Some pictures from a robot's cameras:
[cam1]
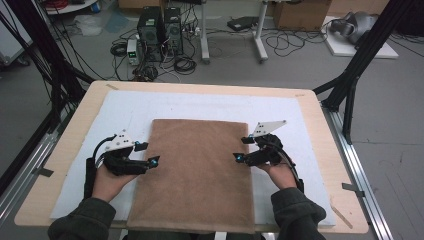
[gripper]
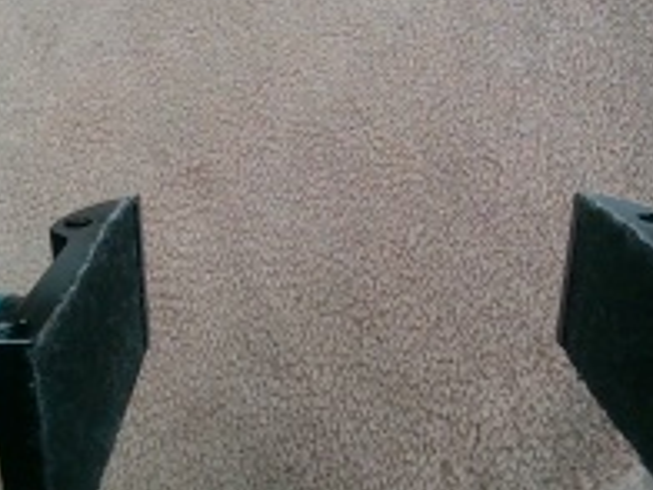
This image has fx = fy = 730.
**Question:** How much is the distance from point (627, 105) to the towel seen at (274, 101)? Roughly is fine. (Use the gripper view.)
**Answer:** roughly 10 centimeters

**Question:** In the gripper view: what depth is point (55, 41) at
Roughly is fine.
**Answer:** roughly 23 centimeters

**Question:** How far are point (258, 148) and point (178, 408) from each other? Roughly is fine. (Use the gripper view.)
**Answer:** roughly 8 centimeters

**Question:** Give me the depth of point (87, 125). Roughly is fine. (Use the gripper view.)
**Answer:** roughly 21 centimeters

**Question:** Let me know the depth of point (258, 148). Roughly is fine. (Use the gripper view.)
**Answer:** roughly 21 centimeters

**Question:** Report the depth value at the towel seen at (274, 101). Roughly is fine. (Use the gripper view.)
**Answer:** roughly 22 centimeters

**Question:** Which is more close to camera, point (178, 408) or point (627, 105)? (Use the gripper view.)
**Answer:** point (178, 408)

